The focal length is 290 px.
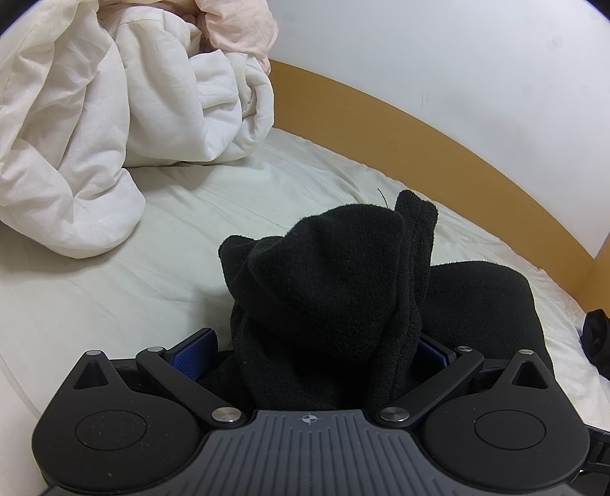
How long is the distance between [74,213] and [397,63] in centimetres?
96.7

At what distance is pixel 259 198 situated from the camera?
0.35 m

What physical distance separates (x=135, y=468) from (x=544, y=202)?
1.34 metres

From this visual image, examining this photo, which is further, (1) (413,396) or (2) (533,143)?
(2) (533,143)

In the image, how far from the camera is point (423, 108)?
0.79 meters

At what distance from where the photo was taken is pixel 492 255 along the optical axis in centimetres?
66.4

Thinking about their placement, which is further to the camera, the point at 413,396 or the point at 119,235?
the point at 119,235

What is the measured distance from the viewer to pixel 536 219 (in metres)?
0.87

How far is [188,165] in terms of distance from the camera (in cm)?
33.7

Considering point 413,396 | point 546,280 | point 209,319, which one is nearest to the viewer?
point 413,396

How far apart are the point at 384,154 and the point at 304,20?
0.55 meters

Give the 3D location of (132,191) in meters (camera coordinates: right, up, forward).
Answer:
(-0.141, 0.058, 0.193)

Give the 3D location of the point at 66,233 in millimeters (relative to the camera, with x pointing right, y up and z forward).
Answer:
(-142, 18, 123)

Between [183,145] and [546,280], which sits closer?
[183,145]

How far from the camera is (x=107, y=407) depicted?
5.2 cm

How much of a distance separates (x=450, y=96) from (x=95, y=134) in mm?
997

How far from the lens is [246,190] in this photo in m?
0.35

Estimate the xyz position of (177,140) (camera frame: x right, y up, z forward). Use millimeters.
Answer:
(-121, 115, 229)

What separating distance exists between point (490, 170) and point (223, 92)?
3.048 feet

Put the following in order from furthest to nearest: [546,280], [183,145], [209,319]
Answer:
[546,280] → [183,145] → [209,319]

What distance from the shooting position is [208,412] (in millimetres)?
61

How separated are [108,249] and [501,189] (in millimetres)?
1121

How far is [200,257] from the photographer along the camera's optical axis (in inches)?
8.37
